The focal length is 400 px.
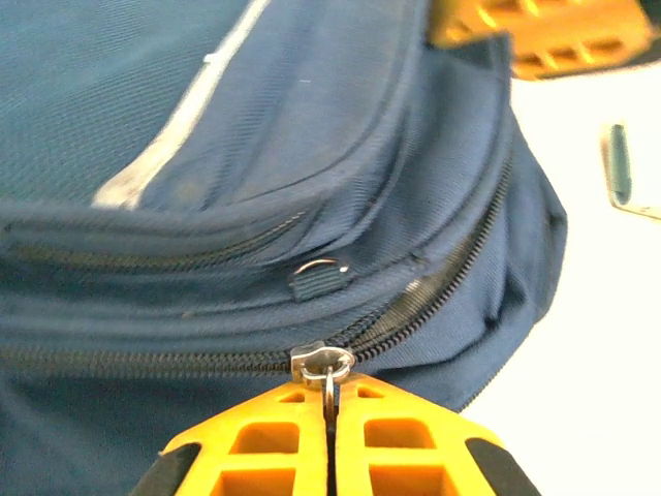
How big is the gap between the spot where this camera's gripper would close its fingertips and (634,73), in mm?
442

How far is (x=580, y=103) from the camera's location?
336 millimetres

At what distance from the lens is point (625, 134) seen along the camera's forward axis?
0.316m

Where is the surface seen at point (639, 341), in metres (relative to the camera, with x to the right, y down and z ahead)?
(0.203, 0.062, 0.258)

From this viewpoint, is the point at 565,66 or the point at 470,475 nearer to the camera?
the point at 470,475

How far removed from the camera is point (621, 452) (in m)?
0.226

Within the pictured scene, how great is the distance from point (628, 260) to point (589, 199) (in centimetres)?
5.0

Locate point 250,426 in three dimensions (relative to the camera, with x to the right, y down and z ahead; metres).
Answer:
(-0.013, 0.032, 0.071)

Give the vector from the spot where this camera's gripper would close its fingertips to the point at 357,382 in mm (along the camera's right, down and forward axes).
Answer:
(6, -5, -9)

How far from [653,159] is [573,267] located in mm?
121

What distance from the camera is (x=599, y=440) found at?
22.6 cm

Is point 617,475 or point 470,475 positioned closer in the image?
point 470,475

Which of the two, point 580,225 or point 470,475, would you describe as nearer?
point 470,475

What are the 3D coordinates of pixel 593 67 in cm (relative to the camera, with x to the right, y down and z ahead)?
(9.1, -6.0, 13.5)

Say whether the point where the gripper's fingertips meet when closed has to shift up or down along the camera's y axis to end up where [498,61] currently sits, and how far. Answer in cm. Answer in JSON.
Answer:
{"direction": "up", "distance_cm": 9.6}

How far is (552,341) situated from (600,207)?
0.396 feet

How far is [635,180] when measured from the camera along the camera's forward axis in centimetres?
29.5

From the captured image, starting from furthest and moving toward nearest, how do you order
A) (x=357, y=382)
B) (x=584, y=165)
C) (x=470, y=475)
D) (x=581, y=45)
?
(x=584, y=165) > (x=581, y=45) > (x=357, y=382) > (x=470, y=475)

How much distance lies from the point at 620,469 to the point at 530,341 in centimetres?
8.1

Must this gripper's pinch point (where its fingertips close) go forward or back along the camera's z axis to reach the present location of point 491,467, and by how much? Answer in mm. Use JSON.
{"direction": "back", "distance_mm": 38}

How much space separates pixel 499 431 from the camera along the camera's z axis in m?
0.214

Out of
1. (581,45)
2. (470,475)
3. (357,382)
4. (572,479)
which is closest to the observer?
(470,475)

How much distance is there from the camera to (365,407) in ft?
0.243

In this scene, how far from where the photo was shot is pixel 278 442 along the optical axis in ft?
0.241

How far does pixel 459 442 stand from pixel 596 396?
0.230m

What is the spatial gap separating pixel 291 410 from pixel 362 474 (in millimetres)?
22

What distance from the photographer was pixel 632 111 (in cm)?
34.9
